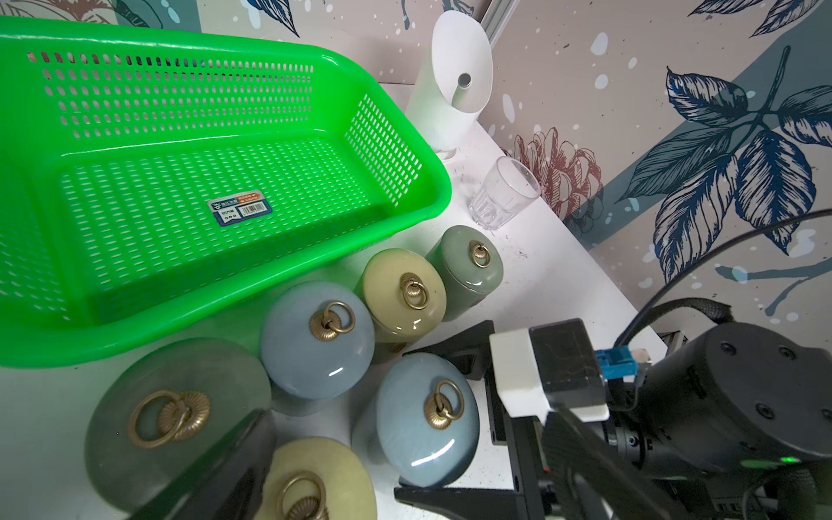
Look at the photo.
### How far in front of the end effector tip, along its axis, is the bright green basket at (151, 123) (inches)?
It's 10.4 inches.

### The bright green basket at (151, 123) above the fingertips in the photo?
Yes.

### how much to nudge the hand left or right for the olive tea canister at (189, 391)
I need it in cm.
Should be 11.6 centimeters to the left.

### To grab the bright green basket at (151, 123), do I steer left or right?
My answer: left.

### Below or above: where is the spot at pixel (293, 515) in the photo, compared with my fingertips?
The spot at pixel (293, 515) appears below the fingertips in the photo.

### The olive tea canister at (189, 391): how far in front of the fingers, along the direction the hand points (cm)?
Something like 4.4 centimeters.

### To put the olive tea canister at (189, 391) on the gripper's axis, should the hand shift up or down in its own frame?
It's down in the gripper's frame.

